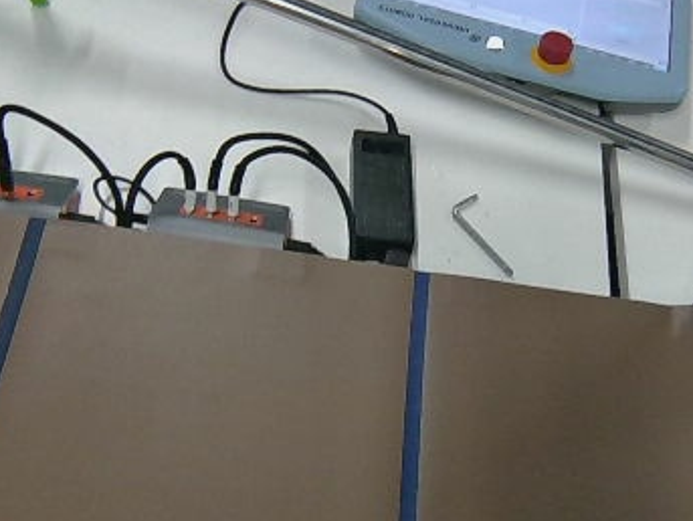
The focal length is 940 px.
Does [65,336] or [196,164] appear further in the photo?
[196,164]

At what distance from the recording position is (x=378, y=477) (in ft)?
1.737

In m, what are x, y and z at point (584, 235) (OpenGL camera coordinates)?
(0.190, 0.021, -0.738)

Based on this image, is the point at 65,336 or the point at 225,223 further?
the point at 225,223

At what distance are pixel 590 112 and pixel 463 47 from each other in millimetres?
123

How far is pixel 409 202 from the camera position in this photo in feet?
2.299

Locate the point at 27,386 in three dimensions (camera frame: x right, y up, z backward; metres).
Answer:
(-0.177, -0.071, -0.537)

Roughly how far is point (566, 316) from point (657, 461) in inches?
4.36

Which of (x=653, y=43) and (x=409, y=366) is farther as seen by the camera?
(x=653, y=43)

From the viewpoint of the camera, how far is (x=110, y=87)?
762 millimetres

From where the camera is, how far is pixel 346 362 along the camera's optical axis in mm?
568

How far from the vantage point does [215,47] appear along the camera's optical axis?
801 mm

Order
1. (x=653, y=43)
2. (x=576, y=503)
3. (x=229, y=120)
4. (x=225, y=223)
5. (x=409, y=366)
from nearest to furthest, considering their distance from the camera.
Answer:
(x=576, y=503) → (x=409, y=366) → (x=225, y=223) → (x=229, y=120) → (x=653, y=43)

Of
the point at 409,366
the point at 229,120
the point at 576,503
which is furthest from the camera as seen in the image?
the point at 229,120

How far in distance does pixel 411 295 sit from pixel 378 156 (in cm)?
15.9

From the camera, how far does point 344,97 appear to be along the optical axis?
30.82 inches

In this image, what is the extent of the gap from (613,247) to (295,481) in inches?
13.80

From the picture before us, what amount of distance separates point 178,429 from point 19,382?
0.300 feet

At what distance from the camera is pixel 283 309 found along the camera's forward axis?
1.913ft

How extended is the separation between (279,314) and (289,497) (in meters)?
0.118

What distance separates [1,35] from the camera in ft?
2.553

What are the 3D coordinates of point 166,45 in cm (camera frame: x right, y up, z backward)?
(-14.4, 17.3, -79.6)

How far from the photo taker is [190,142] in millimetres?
740
